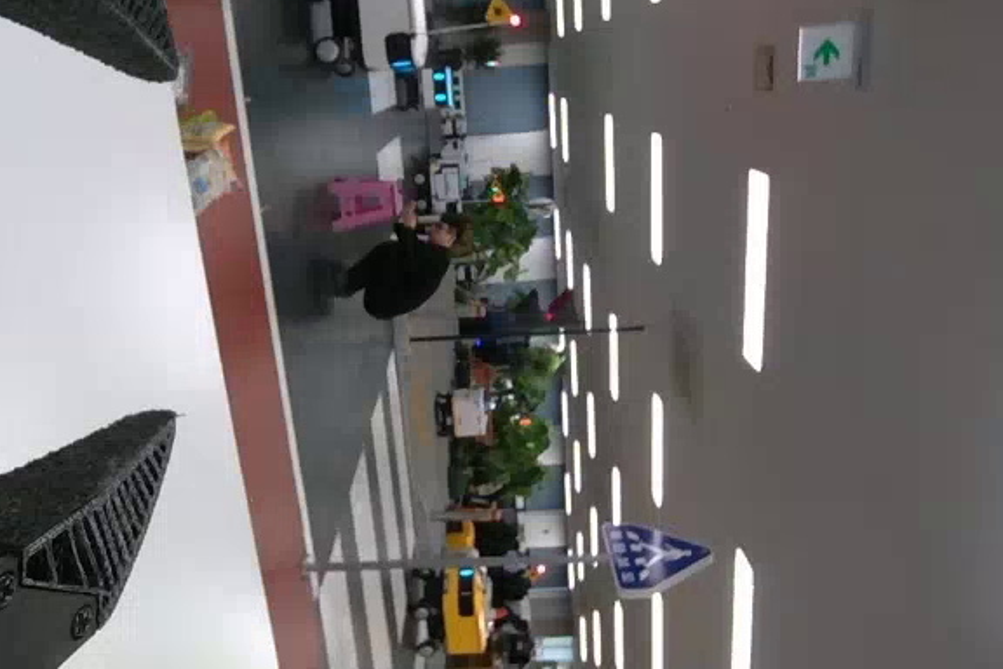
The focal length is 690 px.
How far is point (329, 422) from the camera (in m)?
4.282
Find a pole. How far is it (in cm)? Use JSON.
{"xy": [638, 328], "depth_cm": 762.1}
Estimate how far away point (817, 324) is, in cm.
354.6
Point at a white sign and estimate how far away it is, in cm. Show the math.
Location: (826, 46)
Opposite edges: (798, 52), (855, 52)
Span in pixels = 855 - 798 = 57 px
Physical span ≈ 24.0 cm
Distance = focal length · physical span / span in pixels = 690 · 24.0 / 57 = 290.5 cm
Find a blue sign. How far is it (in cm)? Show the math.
Location: (652, 560)
Opposite edges: (612, 560), (711, 560)
Span in pixels = 711 - 612 = 99 px
Physical span ≈ 46.6 cm
Distance = focal length · physical span / span in pixels = 690 · 46.6 / 99 = 324.8 cm
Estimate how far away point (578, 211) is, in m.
10.204
